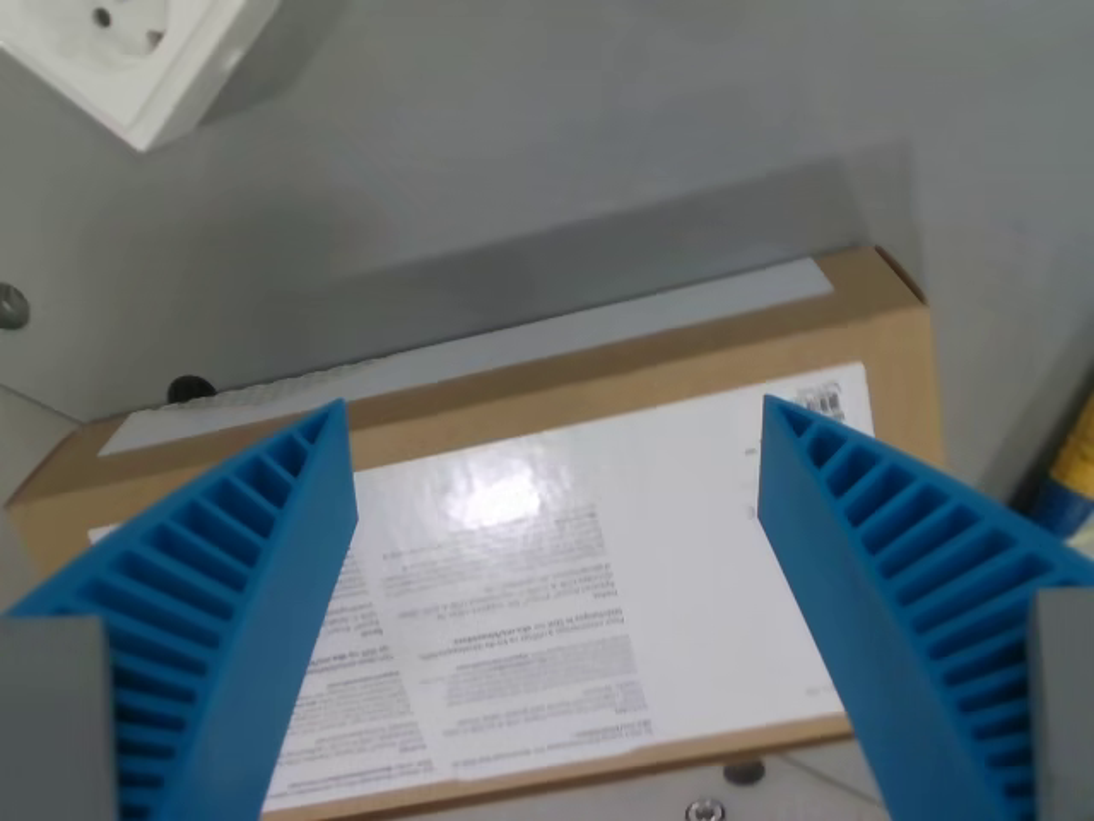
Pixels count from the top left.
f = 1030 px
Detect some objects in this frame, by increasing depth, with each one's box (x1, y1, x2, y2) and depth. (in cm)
1. white power socket: [0, 0, 280, 151], 27.9 cm
2. brown cardboard box: [9, 248, 942, 821], 29.7 cm
3. metal screw: [0, 282, 29, 330], 36.1 cm

